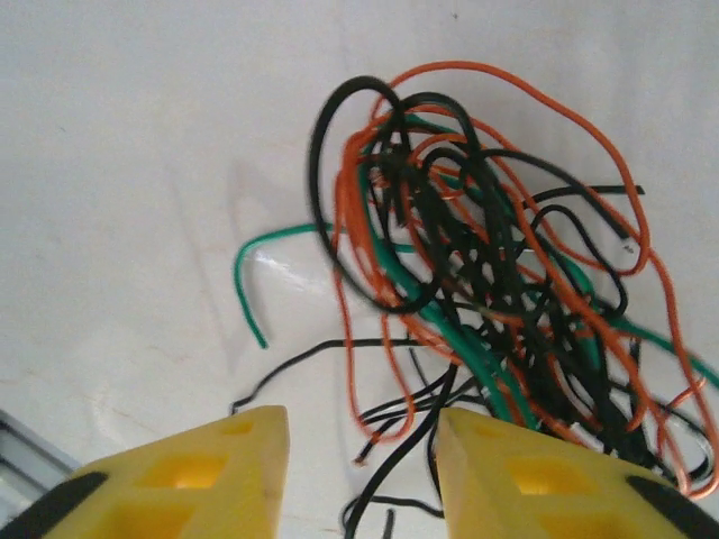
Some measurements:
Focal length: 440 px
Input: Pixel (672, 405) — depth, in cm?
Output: 14.5 centimetres
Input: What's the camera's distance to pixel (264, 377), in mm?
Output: 196 millimetres
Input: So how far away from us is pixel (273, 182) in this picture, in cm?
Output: 16.9 centimetres
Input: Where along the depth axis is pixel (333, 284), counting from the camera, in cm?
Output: 17.3 centimetres
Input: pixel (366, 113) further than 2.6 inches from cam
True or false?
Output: True
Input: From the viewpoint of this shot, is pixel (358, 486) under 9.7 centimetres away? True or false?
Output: False
